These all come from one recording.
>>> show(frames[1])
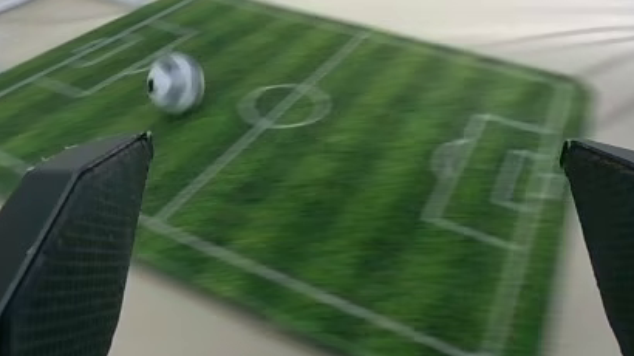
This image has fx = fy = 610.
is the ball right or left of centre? left
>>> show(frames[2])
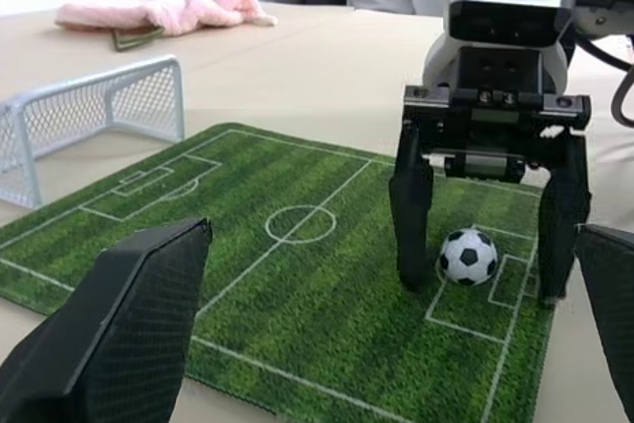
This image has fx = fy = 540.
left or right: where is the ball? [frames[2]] right
